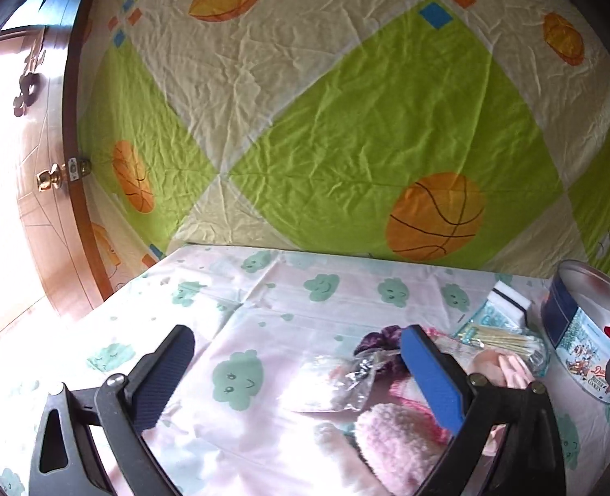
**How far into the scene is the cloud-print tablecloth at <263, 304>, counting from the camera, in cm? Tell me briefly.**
Roughly 29.4cm.

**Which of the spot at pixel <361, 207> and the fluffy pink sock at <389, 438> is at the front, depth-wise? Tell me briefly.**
The fluffy pink sock at <389, 438> is in front.

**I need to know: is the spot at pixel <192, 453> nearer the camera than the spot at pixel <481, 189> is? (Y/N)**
Y

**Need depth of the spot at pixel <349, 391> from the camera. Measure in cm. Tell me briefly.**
15.0cm from the camera.

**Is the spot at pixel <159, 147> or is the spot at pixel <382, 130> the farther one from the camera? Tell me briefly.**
The farther one is the spot at pixel <159, 147>.

